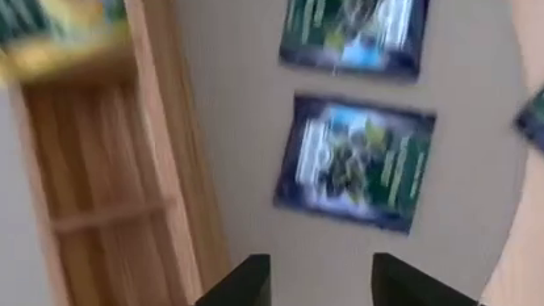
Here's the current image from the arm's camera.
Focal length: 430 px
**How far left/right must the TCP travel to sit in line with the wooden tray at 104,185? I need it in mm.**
left by 115 millimeters

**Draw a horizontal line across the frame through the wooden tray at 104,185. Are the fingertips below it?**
yes

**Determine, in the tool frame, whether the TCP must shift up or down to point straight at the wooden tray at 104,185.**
down

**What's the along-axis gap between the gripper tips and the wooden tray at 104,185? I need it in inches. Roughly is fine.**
5 inches

